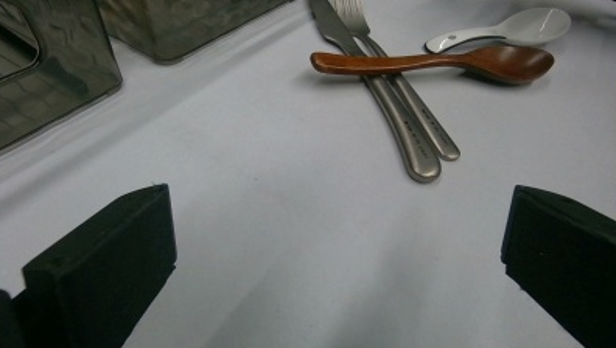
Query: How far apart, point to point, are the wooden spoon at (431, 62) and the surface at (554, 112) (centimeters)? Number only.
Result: 9.3
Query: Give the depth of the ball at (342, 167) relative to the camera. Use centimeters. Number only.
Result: not in frame
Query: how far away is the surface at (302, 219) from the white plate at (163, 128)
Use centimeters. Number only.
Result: not in this picture
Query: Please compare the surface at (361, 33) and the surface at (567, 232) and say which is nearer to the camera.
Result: surface at (567, 232)
